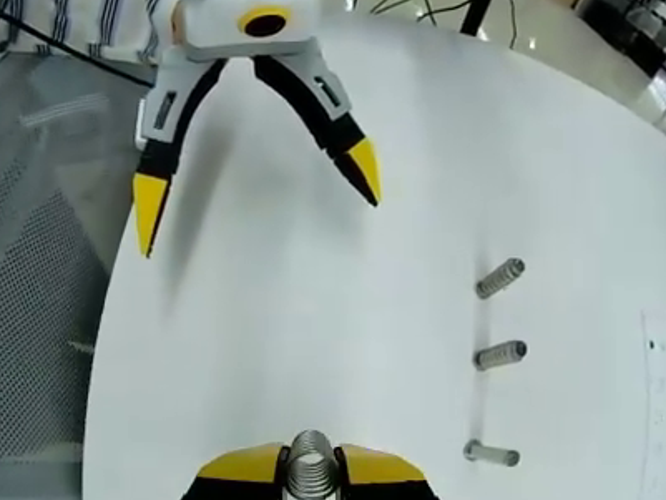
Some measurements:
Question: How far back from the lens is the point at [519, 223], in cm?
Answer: 32.0 cm

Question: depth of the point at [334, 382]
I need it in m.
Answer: 0.240 m

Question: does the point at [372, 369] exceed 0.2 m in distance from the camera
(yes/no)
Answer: yes

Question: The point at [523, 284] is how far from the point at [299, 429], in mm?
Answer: 233 mm

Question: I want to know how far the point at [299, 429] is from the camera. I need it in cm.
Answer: 22.3 cm

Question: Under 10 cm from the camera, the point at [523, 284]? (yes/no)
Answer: no

